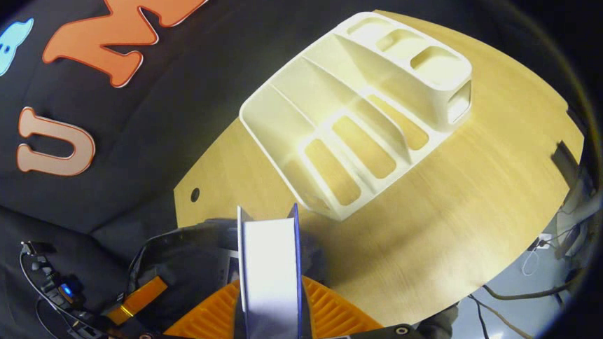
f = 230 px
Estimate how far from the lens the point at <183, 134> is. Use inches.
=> Relative to the camera, the point at <183, 134> sits at a depth of 24.6 in.
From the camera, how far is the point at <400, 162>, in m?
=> From where the picture was taken, the point at <400, 162> is about 0.355 m away.
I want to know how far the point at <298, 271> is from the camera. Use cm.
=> The camera is separated from the point at <298, 271> by 11.5 cm.
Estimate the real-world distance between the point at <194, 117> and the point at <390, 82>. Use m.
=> Taking depth into account, the point at <194, 117> and the point at <390, 82> are 0.535 m apart.
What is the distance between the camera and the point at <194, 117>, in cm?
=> The point at <194, 117> has a depth from the camera of 59.9 cm.
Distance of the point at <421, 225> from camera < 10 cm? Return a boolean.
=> False
